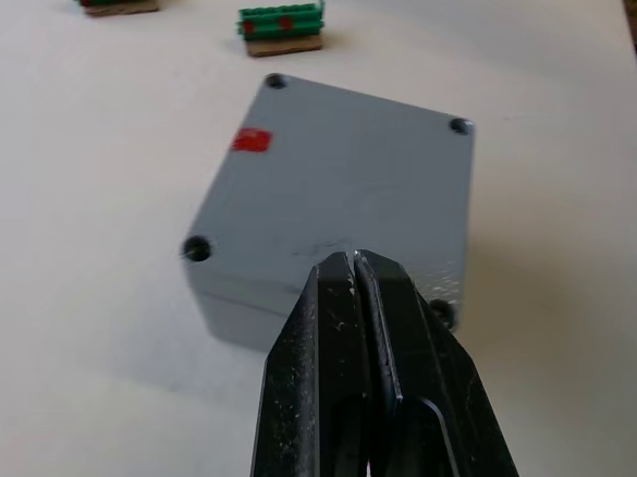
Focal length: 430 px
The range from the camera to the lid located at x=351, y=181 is 124 mm.
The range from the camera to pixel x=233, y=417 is 140 mm.
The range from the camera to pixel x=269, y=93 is 141 mm.
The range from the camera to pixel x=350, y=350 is 63 mm.
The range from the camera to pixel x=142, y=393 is 140 mm.
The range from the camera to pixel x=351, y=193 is 122 mm.
